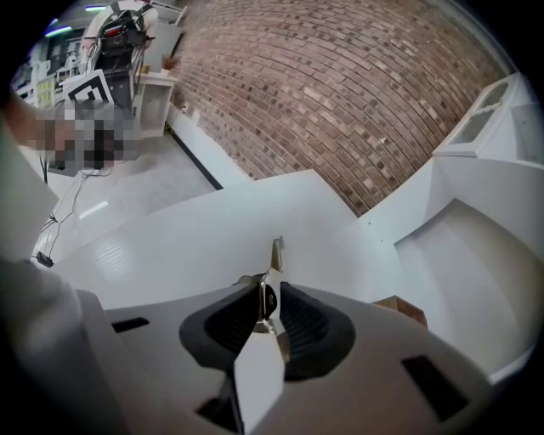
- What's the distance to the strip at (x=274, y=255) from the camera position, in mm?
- 171 millimeters
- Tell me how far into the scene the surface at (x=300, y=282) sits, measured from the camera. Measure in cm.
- 16.9 centimeters
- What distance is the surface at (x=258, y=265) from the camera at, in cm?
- 15.1 centimeters
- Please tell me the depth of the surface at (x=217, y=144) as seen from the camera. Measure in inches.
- 40.3 inches
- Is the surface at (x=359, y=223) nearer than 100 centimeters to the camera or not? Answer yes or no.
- yes
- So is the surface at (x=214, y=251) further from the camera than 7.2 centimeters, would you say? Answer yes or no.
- yes
